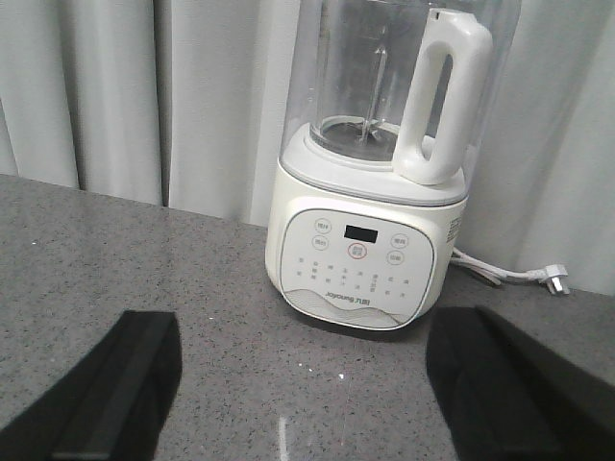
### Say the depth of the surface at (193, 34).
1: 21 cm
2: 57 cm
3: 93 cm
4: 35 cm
2

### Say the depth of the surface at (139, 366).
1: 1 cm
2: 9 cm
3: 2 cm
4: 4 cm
2

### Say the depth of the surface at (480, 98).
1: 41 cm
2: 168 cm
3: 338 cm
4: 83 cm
1

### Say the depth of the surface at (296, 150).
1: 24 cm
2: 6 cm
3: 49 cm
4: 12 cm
3

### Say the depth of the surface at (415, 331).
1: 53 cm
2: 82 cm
1

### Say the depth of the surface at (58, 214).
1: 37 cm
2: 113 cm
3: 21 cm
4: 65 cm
4

